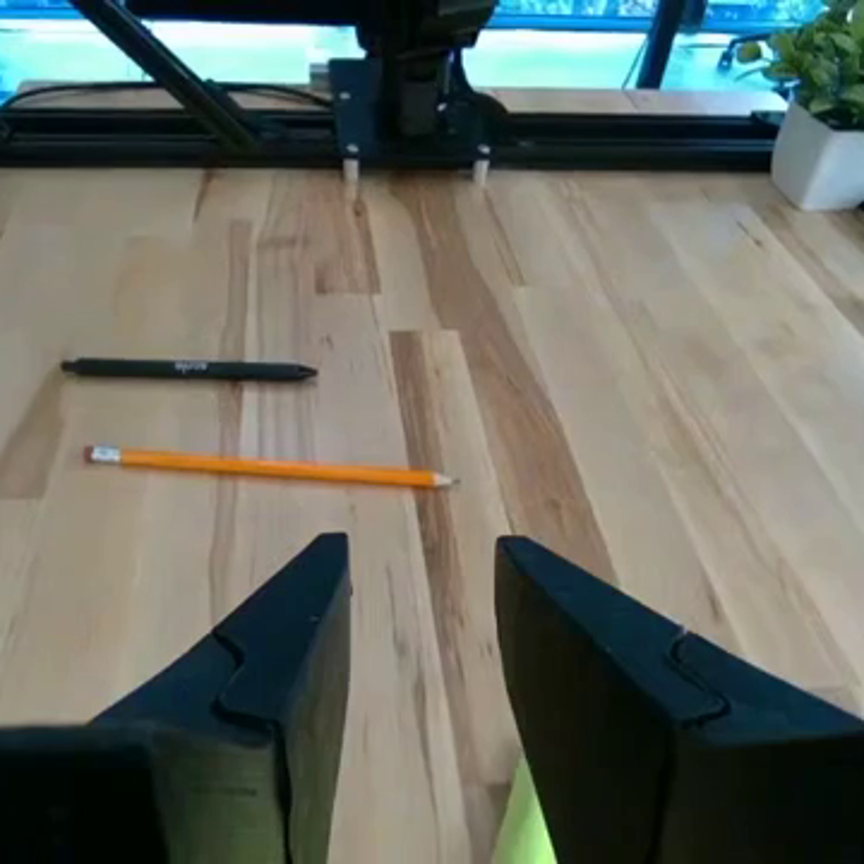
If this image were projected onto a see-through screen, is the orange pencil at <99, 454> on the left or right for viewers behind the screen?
right
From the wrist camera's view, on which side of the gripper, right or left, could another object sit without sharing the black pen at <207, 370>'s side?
right
